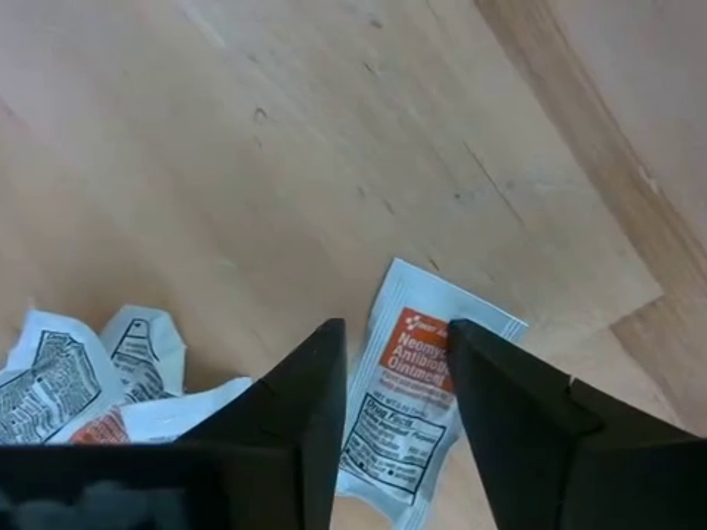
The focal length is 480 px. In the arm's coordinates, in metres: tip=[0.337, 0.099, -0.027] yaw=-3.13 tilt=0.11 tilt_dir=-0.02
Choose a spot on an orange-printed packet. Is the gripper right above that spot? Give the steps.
Orange-printed packet: at (398, 317)
Going straight down, the gripper lands at: (412, 346)
Offset right in the image ≈ -0.003 m
Offset up in the image ≈ 0.016 m
Image right, in the arm's axes = (cos(yaw), sin(yaw)) = (cos(-3.13), sin(-3.13)) = (-1.000, -0.012)
Image up, in the arm's axes = (-sin(yaw), cos(yaw)) = (0.012, -1.000)
Move = offset right × image right + offset up × image up = -0.003 × (-1.000, -0.012) + 0.016 × (0.012, -1.000) = (0.003, -0.016) m
New position = tip + move = (0.337, 0.099) + (0.003, -0.016) = (0.340, 0.083) m
Length of the move = √(0.003² + (-0.016)²) = 0.016 m
Lined up (within 0.02 m)? 0.016 < 0.02, so yes
